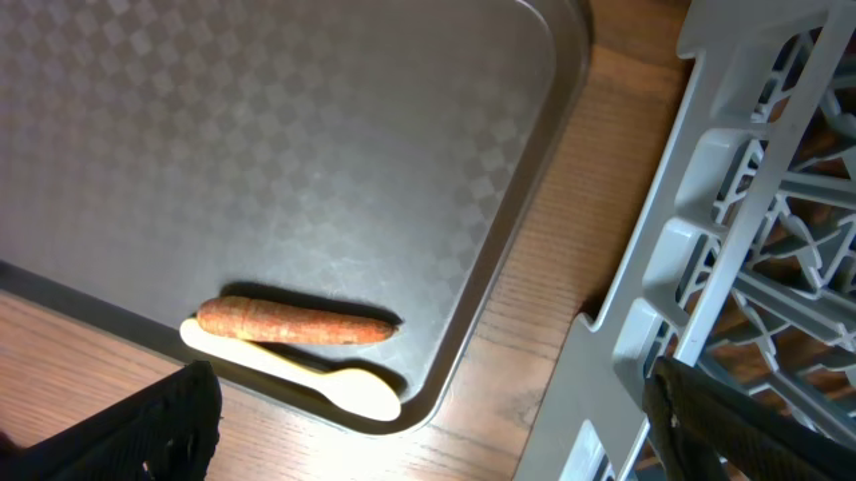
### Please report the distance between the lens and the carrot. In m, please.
About 0.269 m.

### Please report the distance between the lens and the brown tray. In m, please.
About 0.266 m.

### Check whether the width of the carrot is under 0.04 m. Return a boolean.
True

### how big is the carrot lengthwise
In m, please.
About 0.117 m.

